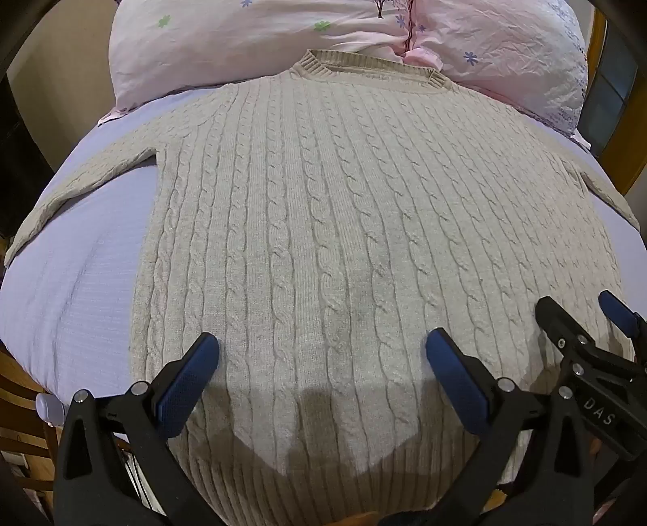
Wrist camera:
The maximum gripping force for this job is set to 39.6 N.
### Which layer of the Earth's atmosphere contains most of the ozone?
The stratosphere

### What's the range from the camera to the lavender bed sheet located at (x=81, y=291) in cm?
about 16.7 centimeters

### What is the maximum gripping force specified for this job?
The maximum gripping force is 39.6 N.

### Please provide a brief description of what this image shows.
A beige cable-knit sweater is spread out on a lavender-covered bed below two pillows, with two black grippers with dark blue tips in the foreground.

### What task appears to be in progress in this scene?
Folding or arranging a garment

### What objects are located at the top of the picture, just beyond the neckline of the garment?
Two patterned pillows

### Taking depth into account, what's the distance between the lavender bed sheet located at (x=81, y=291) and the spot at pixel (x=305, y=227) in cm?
about 18.4 centimeters

